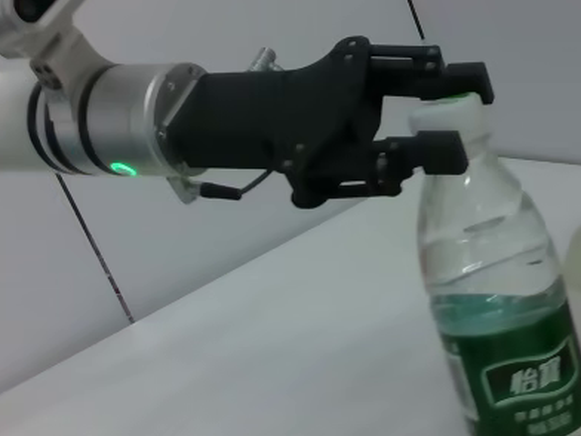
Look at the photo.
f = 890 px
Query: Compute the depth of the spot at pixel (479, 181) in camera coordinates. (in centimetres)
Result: 36.4 centimetres.
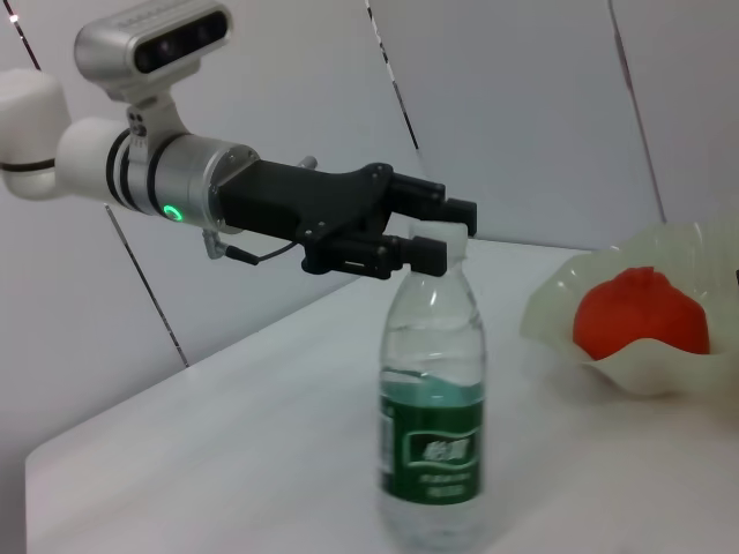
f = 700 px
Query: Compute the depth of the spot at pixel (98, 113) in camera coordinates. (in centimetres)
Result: 78.7 centimetres.
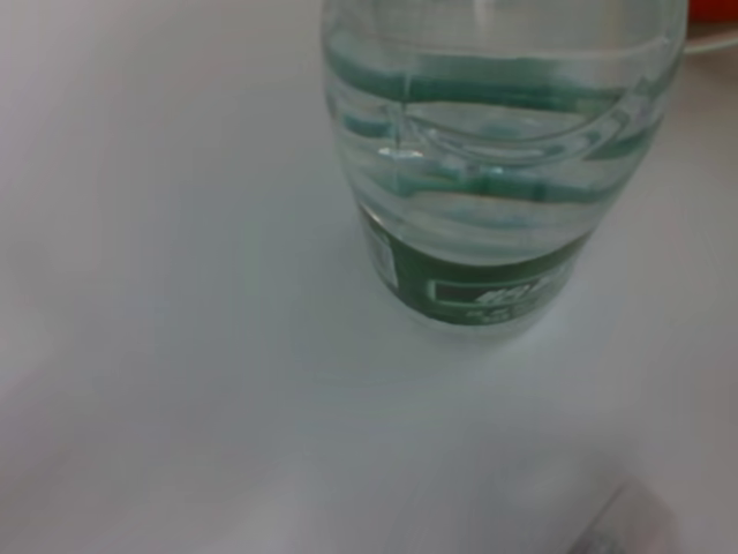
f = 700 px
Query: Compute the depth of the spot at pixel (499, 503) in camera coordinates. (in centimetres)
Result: 19.8 centimetres.
